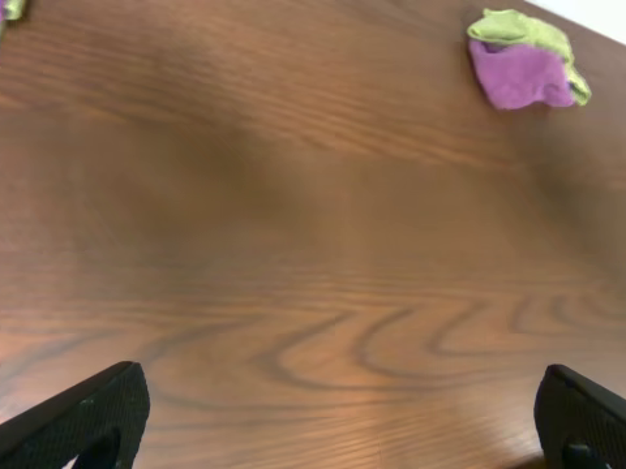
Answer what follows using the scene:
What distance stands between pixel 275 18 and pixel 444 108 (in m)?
0.25

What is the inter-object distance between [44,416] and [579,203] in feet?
2.52

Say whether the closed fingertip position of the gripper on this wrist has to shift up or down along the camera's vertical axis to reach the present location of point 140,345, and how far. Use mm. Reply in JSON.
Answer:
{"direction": "down", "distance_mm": 55}

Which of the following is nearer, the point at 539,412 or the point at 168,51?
the point at 539,412

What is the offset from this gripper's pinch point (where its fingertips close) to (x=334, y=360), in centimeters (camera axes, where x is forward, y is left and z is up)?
(31.8, -1.7, -8.9)

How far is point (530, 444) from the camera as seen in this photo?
0.50 m

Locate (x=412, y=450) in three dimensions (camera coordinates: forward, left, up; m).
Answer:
(0.427, -0.103, -0.222)

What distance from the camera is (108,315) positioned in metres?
0.34

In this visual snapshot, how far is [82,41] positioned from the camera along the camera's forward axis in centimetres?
38.4

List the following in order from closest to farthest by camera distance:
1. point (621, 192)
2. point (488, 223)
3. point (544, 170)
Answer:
point (488, 223) → point (544, 170) → point (621, 192)

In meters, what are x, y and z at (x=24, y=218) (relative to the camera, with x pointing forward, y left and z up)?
(0.333, 0.219, 0.012)

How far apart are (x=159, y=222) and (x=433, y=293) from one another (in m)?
0.30

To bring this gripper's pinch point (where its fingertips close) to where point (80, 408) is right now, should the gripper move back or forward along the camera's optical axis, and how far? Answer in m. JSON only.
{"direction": "back", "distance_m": 0.020}

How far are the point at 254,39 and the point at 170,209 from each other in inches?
8.51

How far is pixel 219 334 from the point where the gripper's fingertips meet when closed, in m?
0.30

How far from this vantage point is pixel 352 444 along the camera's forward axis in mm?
400

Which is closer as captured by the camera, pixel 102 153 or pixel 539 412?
pixel 539 412

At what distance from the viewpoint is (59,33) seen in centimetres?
37.7

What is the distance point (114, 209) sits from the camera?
14.23 inches

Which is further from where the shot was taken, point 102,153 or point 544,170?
point 544,170

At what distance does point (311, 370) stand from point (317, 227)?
0.14m

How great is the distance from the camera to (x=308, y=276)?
42.3cm

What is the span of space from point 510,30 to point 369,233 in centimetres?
39.7

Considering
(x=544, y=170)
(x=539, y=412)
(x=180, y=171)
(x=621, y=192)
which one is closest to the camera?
(x=539, y=412)

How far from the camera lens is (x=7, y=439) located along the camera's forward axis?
0.206 ft

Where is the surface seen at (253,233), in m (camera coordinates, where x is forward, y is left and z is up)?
(0.409, 0.056, 0.001)

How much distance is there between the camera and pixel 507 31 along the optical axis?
0.60 m
